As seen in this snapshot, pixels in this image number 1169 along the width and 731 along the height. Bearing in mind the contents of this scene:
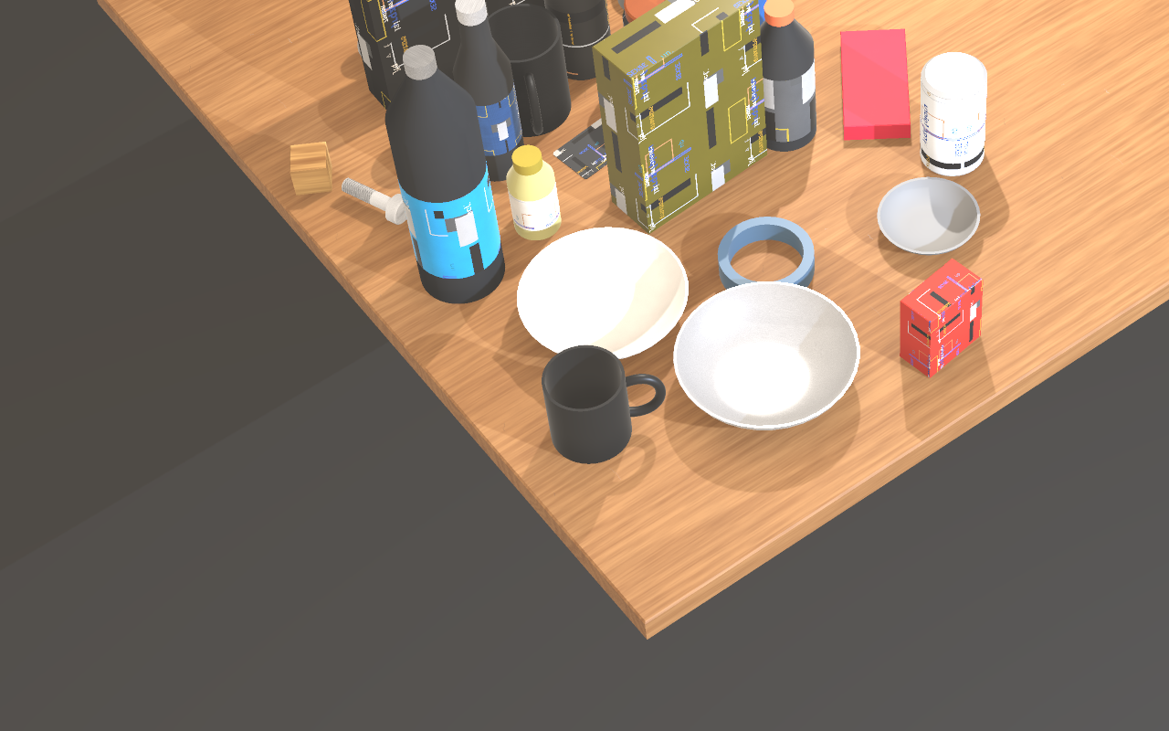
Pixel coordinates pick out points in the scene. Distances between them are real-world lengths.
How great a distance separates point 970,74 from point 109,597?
51.31 inches

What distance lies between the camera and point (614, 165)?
8.545ft

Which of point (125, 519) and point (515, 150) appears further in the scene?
point (125, 519)

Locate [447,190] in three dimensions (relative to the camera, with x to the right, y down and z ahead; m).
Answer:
(-0.131, -0.168, 2.464)

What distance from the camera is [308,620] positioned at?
10.316 ft

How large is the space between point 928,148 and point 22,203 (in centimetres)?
152.4

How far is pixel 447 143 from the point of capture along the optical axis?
95.14 inches

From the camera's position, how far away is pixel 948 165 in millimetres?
2623

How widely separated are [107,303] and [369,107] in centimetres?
84.7

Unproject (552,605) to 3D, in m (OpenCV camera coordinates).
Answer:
(-0.040, 0.293, 3.124)

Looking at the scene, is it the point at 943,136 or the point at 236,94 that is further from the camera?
the point at 236,94

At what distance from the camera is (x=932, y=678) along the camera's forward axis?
301.2cm

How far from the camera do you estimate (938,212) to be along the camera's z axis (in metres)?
2.607

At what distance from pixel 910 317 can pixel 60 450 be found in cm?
135.4

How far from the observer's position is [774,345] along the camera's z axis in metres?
2.521

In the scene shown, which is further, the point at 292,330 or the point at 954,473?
the point at 292,330

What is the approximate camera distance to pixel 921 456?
2454 mm
